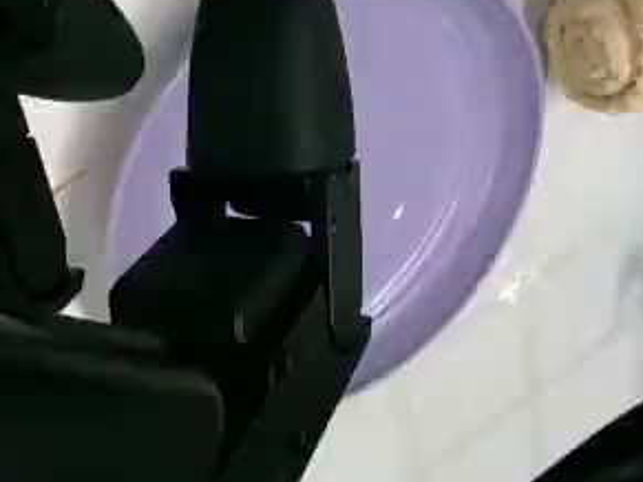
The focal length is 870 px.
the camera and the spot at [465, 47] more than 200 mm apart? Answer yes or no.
Yes.
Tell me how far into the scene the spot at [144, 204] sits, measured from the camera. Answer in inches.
Roughly 11.7 in.
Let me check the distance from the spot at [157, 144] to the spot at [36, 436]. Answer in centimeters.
roughly 23.1 cm
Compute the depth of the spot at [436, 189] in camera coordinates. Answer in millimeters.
About 393 mm from the camera.
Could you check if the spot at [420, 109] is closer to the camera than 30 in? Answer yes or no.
Yes.
